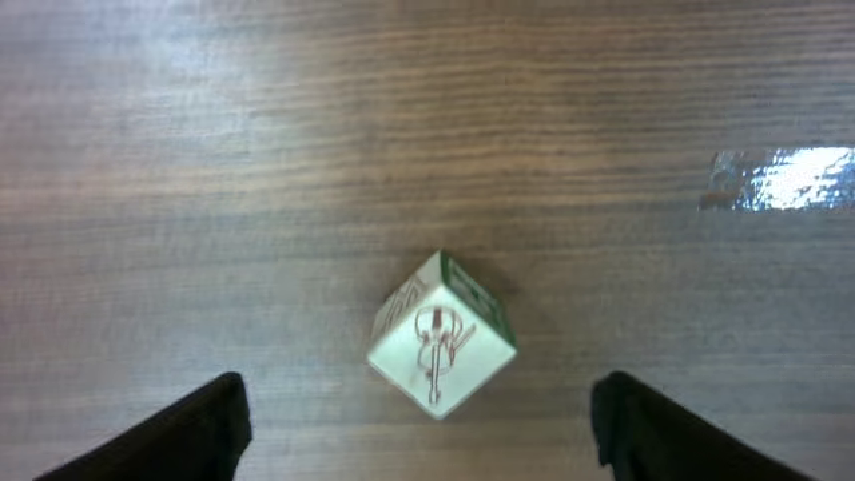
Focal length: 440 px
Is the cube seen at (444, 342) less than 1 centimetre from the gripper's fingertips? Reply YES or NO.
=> NO
